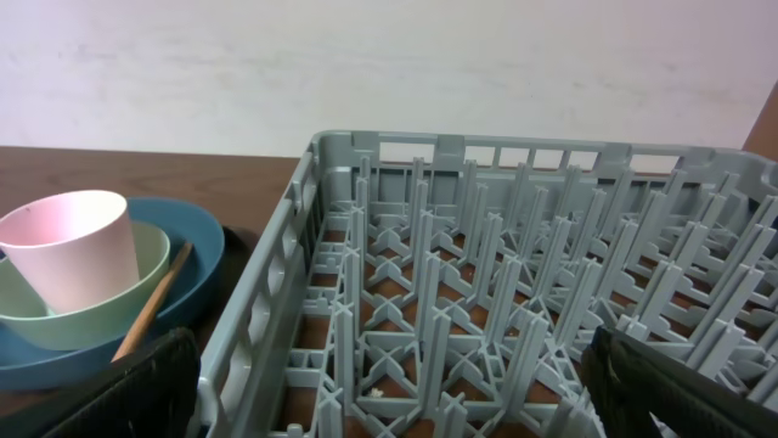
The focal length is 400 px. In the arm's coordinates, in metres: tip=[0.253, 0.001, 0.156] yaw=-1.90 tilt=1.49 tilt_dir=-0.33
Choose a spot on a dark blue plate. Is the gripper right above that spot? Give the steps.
Dark blue plate: pixel (37, 369)
Spot straight below the gripper: below the image
Error right in the image ≈ -0.199 m
Error up in the image ≈ 0.086 m
Image right, in the arm's axes = (cos(yaw), sin(yaw)) = (cos(-1.90), sin(-1.90)) = (-0.323, -0.946)
Image up, in the arm's axes = (-sin(yaw), cos(yaw)) = (0.946, -0.323)
Move = error right · image right + error up · image up = -0.199 · (-0.323, -0.946) + 0.086 · (0.946, -0.323) = (0.146, 0.160) m
New position = tip + move = (0.253, 0.001) + (0.146, 0.160) = (0.399, 0.161) m
Length of the move = √(0.146² + 0.160²) = 0.217 m
Lined up (within 0.02 m)? 0.217 ≥ 0.02, so no
